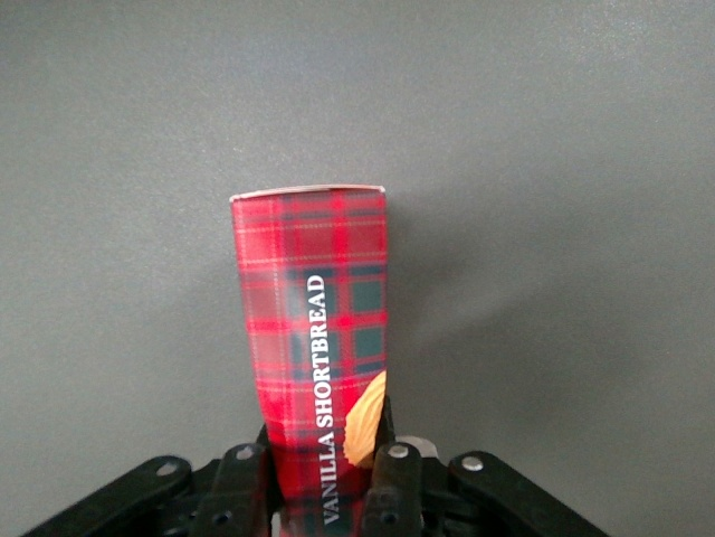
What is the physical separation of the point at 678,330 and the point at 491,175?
12.7 cm

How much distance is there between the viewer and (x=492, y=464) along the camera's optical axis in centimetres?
10.7

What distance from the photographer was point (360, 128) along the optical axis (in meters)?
0.204

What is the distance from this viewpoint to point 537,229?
0.698ft

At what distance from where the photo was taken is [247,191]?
207 mm

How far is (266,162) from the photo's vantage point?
0.206 metres

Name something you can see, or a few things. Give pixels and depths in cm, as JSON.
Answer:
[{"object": "red cookie box", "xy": [315, 348], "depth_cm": 11.2}]

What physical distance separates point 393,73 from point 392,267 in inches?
3.60

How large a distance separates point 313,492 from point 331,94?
166 millimetres

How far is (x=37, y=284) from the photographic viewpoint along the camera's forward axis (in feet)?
0.695

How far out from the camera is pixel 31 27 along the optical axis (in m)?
0.196

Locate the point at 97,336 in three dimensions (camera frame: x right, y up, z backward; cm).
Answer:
(-13.2, -3.1, -21.6)

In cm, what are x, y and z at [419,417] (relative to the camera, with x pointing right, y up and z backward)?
(3.1, -7.5, -22.5)

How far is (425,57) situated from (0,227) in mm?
218

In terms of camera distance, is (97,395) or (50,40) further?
(97,395)

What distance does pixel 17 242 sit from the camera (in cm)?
20.9
